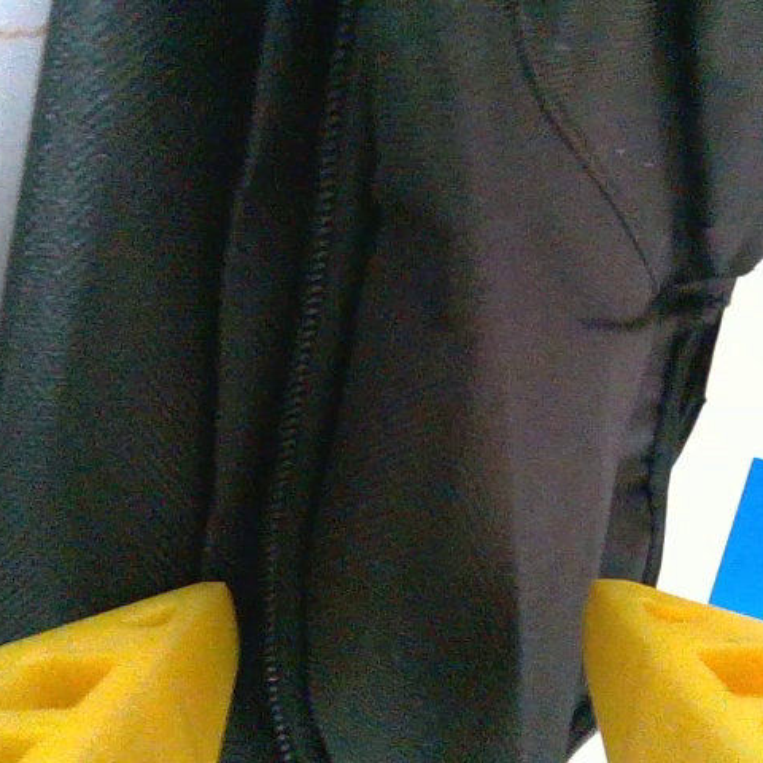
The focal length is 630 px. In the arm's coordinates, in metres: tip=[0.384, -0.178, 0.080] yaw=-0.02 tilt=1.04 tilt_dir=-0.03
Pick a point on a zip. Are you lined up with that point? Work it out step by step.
Zip: pixel (304, 382)
Going straight down, the gripper lands at: (357, 586)
Gap right in the picture ≈ 0.008 m (measured parallel to the ground, though from here the point appears left of the landing spot)
Gap up in the picture ≈ 0.029 m
Picture right, in the arm's axes = (cos(yaw), sin(yaw)) = (cos(-0.02), sin(-0.02)) = (1.000, -0.020)
Picture up, in the arm's axes = (-sin(yaw), cos(yaw)) = (0.020, 1.000)
Move = gap right * picture right + gap up * picture up = 0.008 * (1.000, -0.020) + 0.029 * (0.020, 1.000) = (0.009, 0.029) m
Target = tip + move = (0.384, -0.178) + (0.009, 0.029) = (0.393, -0.149) m
Length of the move = sqrt(0.009^2 + 0.029^2) = 0.030 m
Lined up (within 0.02 m)? 0.030 >= 0.02, so no
